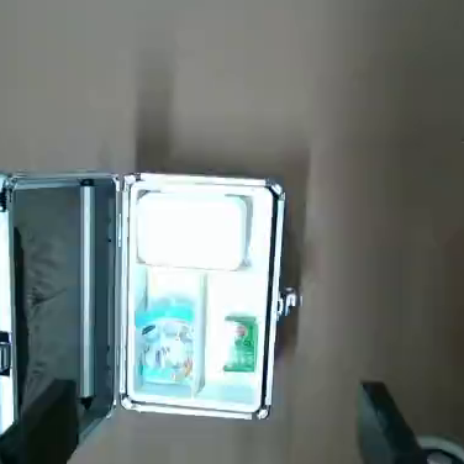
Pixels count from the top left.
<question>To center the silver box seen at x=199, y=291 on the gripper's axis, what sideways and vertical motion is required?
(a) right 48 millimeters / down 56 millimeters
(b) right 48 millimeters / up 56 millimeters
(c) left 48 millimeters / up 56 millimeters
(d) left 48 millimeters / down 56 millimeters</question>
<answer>d</answer>
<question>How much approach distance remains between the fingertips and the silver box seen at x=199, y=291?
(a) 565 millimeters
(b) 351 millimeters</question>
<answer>b</answer>
